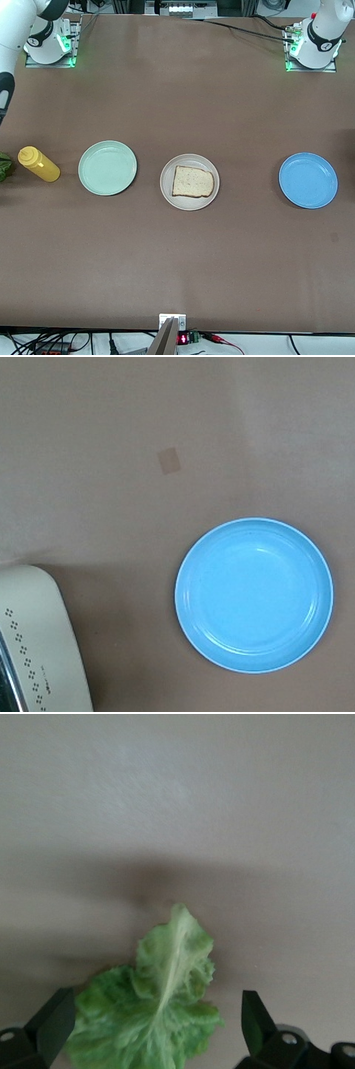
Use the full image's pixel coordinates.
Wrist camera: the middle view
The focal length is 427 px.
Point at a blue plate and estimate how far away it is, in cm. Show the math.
Position in the image: (254, 596)
Edge pixels: (174, 596), (333, 596)
Size in the image = 333 − 174 = 159 px
Real size ≈ 20.0 cm
Depth = focal length × real size / size in the image = 427 × 20.0 / 159 = 53.7 cm
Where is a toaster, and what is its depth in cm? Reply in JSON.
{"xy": [27, 664], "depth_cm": 41.6}
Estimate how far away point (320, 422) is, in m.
0.53
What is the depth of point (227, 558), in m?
0.54
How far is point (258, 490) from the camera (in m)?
0.54
